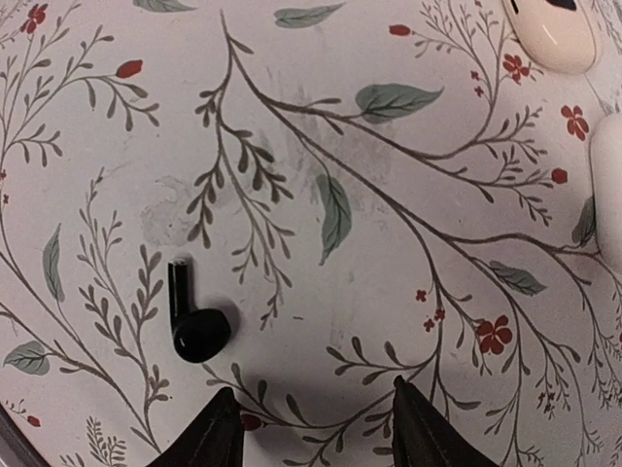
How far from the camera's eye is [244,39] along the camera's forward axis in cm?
10.1

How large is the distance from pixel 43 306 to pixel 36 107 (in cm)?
8.1

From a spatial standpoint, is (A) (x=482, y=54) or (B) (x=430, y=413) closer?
(B) (x=430, y=413)

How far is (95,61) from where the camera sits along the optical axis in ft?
0.325

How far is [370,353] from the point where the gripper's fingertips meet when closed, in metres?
0.023

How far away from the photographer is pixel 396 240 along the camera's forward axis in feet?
0.332

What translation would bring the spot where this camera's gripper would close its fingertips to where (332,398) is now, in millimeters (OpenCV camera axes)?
(5, 2, 6)

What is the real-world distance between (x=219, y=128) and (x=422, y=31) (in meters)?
0.082

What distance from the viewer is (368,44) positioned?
4.04 inches

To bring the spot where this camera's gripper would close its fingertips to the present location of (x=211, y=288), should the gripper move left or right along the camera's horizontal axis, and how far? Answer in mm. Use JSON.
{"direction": "left", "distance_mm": 33}

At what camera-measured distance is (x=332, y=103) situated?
102 mm

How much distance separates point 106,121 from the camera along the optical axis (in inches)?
3.90

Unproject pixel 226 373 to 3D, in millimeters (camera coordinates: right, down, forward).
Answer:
(-28, 46, 99)

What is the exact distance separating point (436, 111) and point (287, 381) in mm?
103

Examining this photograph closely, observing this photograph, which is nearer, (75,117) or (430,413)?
(430,413)

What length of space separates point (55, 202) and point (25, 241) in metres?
0.023

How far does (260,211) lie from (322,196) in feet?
0.063

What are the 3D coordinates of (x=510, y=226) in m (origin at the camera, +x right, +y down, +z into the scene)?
(0.070, -0.002, 0.103)

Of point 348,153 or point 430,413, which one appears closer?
point 430,413

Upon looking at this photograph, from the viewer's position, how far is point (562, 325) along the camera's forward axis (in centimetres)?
10.3

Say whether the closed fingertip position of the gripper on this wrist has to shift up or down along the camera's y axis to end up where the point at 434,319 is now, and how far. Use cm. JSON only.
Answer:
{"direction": "up", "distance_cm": 2.4}

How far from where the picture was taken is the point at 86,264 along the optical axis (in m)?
0.098

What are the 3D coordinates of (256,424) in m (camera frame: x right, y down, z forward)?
(-0.019, 0.065, 0.098)

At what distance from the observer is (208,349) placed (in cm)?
9.0

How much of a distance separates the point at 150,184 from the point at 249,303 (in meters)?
0.050
